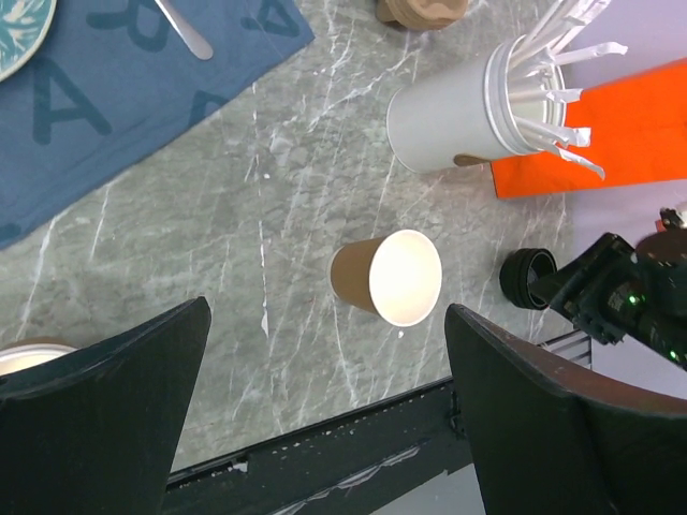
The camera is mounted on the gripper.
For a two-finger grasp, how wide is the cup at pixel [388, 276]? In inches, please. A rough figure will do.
4 in

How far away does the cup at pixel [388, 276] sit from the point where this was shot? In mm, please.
408 mm

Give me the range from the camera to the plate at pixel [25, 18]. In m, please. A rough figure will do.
0.27 m

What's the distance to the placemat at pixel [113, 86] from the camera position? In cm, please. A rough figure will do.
32 cm

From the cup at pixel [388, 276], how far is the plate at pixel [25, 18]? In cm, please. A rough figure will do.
33 cm

